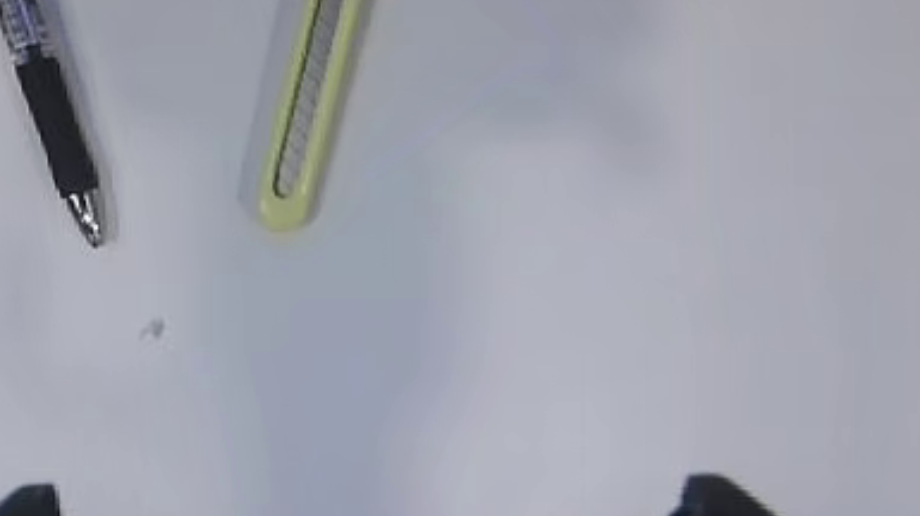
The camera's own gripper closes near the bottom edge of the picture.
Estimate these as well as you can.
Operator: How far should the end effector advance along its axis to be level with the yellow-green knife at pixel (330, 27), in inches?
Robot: 8.4 inches
